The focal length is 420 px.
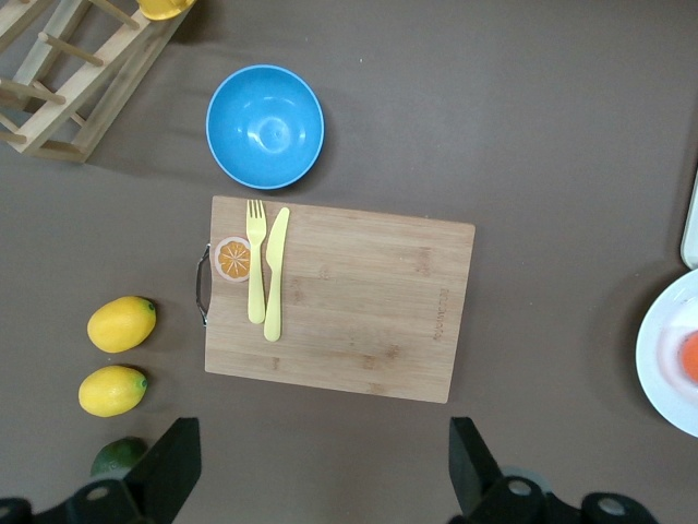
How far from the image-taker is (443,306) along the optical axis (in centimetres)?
53.2

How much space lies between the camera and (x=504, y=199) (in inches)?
20.49

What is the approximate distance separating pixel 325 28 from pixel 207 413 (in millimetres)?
526

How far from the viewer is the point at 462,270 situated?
523 mm

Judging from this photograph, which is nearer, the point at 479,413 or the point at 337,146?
the point at 337,146

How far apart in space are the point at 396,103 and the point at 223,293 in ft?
1.06

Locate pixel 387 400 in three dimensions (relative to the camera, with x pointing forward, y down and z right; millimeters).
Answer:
(571, 180, 47)

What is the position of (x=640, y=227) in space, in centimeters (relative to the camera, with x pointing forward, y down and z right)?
(51.7, -4.8, 35.6)

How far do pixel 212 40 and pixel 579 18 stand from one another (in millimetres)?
434

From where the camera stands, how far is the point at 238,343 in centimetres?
55.7

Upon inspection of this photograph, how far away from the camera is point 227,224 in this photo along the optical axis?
53.2cm

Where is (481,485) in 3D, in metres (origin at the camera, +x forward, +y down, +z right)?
(0.113, 0.059, 0.035)

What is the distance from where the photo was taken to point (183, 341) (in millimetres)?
575

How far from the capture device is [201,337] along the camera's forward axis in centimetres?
57.3

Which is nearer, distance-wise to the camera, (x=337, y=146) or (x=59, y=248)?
(x=337, y=146)

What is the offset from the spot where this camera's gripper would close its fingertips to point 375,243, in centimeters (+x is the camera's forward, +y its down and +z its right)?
(35.9, -9.0, 3.9)

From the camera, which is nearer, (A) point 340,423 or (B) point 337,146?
(B) point 337,146

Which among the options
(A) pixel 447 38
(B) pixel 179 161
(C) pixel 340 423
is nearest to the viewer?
(A) pixel 447 38

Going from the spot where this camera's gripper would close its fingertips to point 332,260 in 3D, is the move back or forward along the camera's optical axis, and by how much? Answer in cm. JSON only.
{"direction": "forward", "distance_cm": 36.6}

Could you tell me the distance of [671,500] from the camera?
57.1 cm

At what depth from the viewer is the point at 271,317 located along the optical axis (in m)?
0.54

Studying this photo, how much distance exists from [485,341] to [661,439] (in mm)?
273

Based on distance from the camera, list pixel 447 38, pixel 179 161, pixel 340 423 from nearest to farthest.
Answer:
1. pixel 447 38
2. pixel 179 161
3. pixel 340 423

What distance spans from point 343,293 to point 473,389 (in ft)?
0.72

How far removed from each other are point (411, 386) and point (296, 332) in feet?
0.55

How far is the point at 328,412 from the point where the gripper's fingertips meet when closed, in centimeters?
43.8

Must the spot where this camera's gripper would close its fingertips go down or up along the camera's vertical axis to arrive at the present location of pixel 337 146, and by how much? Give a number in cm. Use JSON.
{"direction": "up", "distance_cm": 21.0}
